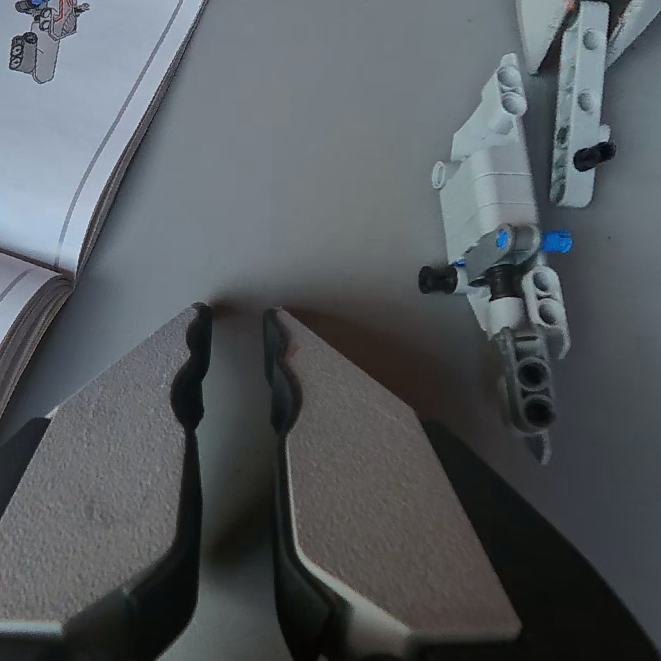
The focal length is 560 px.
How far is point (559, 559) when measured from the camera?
76mm

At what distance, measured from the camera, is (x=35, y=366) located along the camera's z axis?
5.60 inches

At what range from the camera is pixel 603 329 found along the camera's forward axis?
0.168 metres

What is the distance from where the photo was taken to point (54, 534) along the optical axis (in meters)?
0.068

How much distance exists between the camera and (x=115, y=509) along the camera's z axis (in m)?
0.073

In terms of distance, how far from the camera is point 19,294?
0.127 m

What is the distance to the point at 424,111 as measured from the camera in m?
0.181

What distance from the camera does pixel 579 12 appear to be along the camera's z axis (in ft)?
0.560

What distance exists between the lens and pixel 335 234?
0.165 meters

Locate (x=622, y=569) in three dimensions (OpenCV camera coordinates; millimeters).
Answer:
(69, 60, 149)
